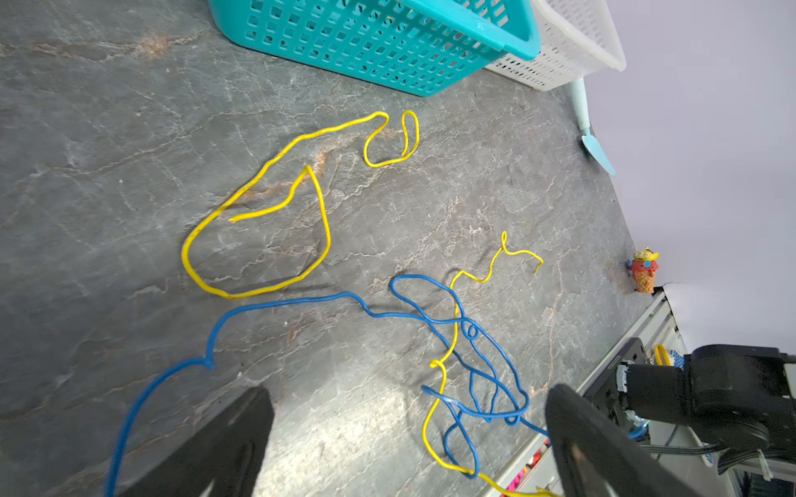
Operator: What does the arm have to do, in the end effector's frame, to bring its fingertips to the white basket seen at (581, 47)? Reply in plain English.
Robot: Using the gripper's own axes, the move from the fingertips to the white basket seen at (581, 47) is 208 mm to the right, 133 mm up and 314 mm forward.
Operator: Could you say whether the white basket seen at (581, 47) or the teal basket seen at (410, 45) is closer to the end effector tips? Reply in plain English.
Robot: The jaws are nearer to one of the white basket seen at (581, 47) and the teal basket seen at (410, 45), namely the teal basket.
